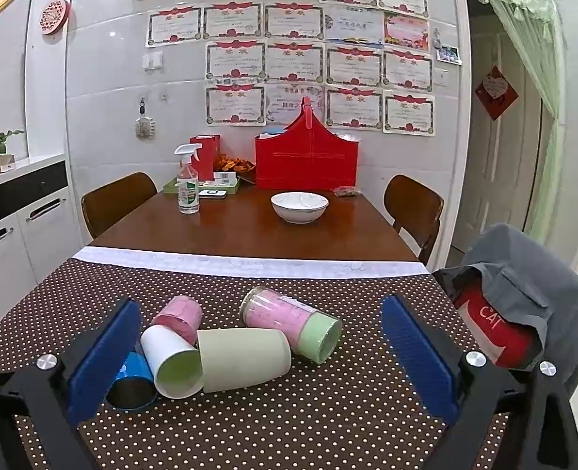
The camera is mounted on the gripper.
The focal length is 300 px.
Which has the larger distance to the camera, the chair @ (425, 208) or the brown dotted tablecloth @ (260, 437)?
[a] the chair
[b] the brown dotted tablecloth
[a] the chair

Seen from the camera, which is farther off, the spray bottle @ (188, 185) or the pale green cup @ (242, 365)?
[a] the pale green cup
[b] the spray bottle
[b] the spray bottle

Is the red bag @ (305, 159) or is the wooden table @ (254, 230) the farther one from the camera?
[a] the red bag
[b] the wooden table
[a] the red bag

